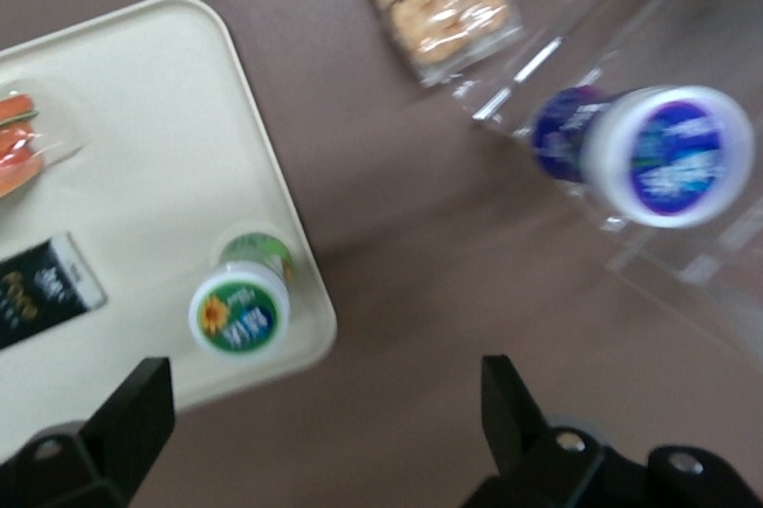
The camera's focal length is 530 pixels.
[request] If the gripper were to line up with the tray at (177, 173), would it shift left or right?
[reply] The answer is left.
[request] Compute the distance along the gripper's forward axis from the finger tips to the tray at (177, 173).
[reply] Roughly 20.6 centimeters ahead of the tips.
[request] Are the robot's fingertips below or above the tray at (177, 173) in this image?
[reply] In the image, the robot's fingertips are below the tray at (177, 173).
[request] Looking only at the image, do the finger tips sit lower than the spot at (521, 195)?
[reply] Yes.
